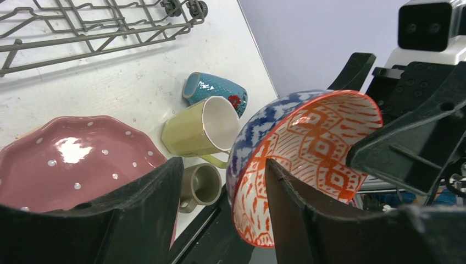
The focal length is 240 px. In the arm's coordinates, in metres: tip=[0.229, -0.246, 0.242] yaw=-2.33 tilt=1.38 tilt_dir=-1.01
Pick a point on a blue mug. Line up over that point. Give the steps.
Blue mug: at (204, 85)
Going straight down, the gripper lands at: (223, 161)
Offset right in the picture ≈ 0.132 m (as if seen from straight overhead; perspective puts the point's pixel left of the landing spot)
Offset up in the picture ≈ 0.190 m
Picture right, in the arm's axes = (cos(yaw), sin(yaw)) = (cos(-2.33), sin(-2.33)) = (-0.688, -0.725)
Picture up, in the arm's axes = (-sin(yaw), cos(yaw)) = (0.725, -0.688)
Move = offset right × picture right + offset up × picture up = 0.132 × (-0.688, -0.725) + 0.190 × (0.725, -0.688) = (0.047, -0.226) m
Goal = tip + move = (0.229, -0.246) + (0.047, -0.226) = (0.276, -0.472) m
Distance to move = √(0.047² + (-0.226)²) = 0.231 m
Lined up to begin with (within 0.02 m)? 0.231 ≥ 0.02, so no
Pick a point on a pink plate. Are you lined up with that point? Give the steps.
Pink plate: at (84, 155)
Going straight down, the gripper lands at: (223, 161)
Offset right in the picture ≈ -0.019 m
Offset up in the picture ≈ 0.033 m
Picture right, in the arm's axes = (cos(yaw), sin(yaw)) = (cos(-2.33), sin(-2.33)) = (-0.688, -0.725)
Picture up, in the arm's axes = (-sin(yaw), cos(yaw)) = (0.725, -0.688)
Move = offset right × picture right + offset up × picture up = -0.019 × (-0.688, -0.725) + 0.033 × (0.725, -0.688) = (0.037, -0.009) m
Goal = tip + move = (0.229, -0.246) + (0.037, -0.009) = (0.266, -0.255) m
Distance to move = √(0.037² + (-0.009)²) = 0.038 m
Lined up (within 0.02 m)? 0.038 ≥ 0.02, so no
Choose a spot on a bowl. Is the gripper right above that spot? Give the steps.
Bowl: at (303, 131)
Going straight down, the gripper lands at: (223, 161)
Offset right in the picture ≈ 0.062 m
Offset up in the picture ≈ 0.032 m
Picture right, in the arm's axes = (cos(yaw), sin(yaw)) = (cos(-2.33), sin(-2.33)) = (-0.688, -0.725)
Picture up, in the arm's axes = (-sin(yaw), cos(yaw)) = (0.725, -0.688)
Move = offset right × picture right + offset up × picture up = 0.062 × (-0.688, -0.725) + 0.032 × (0.725, -0.688) = (-0.019, -0.067) m
Goal = tip + move = (0.229, -0.246) + (-0.019, -0.067) = (0.210, -0.313) m
Distance to move = √((-0.019)² + (-0.067)²) = 0.070 m
Lined up (within 0.02 m)? 0.070 ≥ 0.02, so no
